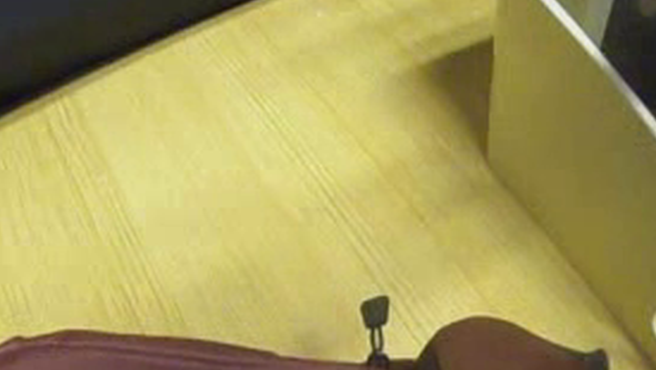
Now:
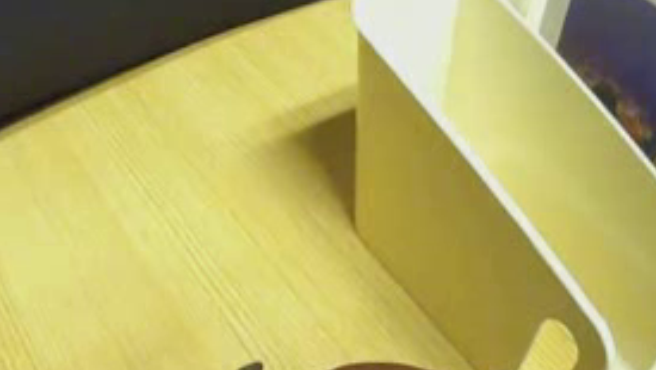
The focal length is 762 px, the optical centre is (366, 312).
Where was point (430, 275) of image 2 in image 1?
[567, 210]
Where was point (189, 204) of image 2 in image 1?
[318, 136]
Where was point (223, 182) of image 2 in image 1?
[351, 112]
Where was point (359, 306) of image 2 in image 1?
[492, 240]
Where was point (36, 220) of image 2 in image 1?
[158, 152]
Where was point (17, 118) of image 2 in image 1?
[136, 50]
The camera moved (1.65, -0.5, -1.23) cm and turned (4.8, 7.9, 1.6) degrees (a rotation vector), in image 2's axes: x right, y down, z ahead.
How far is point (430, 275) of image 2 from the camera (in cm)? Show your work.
In image 1: (567, 210)
Lens distortion: too large to triangulate
Estimated depth ~ 43.5 cm
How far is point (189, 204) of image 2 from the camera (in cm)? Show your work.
In image 1: (318, 136)
Lens distortion: too large to triangulate
Estimated depth ~ 49.8 cm
